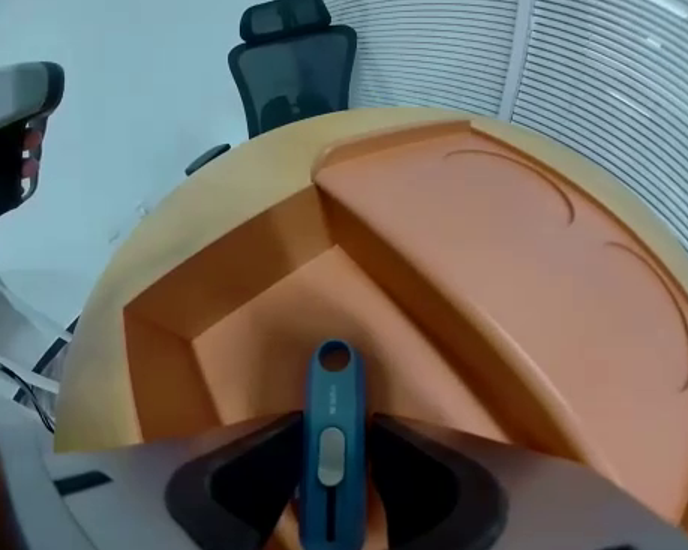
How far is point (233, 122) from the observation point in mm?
1185

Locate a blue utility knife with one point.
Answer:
(332, 447)

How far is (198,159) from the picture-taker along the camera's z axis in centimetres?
68.2

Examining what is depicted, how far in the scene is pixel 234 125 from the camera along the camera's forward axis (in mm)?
1202

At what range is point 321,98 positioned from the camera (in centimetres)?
83.2

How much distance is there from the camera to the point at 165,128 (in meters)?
0.991

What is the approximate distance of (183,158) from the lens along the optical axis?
3.786 ft

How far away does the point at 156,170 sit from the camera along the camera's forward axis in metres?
1.096

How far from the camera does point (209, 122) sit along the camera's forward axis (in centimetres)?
110.8

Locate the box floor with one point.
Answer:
[269,318]
